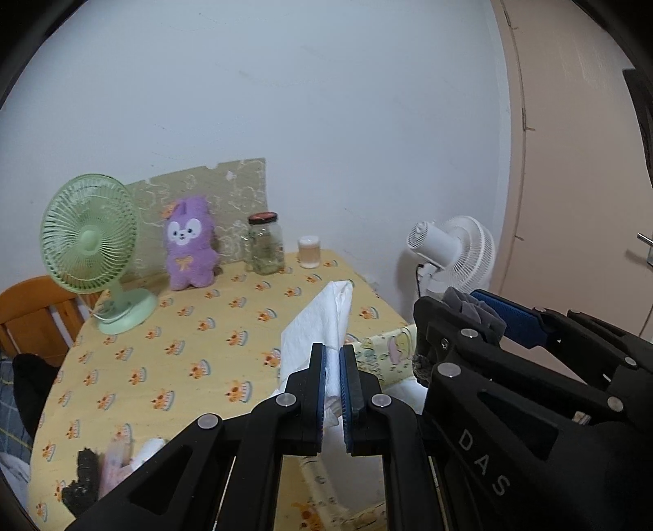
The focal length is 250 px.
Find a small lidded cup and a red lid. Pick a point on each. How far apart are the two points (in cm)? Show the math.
Small lidded cup: at (309, 251), depth ≈ 60.8 cm
Red lid: at (263, 218), depth ≈ 53.7 cm
Difference across the image ≈ 12.1 cm
Depth difference = 60.8 - 53.7 = 7.1 cm
Distance = sqrt(difference across the image^2 + depth difference^2) = sqrt(12.1^2 + 7.1^2) = 14.0 cm
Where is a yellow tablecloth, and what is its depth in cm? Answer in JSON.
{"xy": [184, 347], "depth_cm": 36.3}
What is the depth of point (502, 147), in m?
0.772
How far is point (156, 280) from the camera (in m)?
0.566
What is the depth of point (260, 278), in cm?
57.9
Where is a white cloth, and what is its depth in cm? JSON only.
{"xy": [323, 323], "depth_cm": 14.0}
